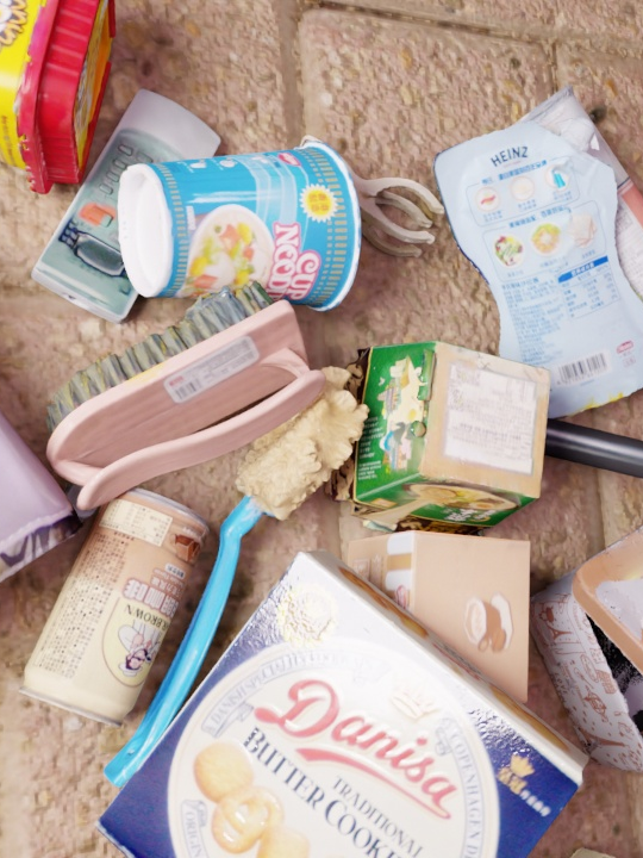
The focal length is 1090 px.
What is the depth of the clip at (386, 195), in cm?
69.9
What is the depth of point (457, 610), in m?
0.602
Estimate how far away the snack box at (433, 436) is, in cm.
65.7
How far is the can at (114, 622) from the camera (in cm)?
57.6
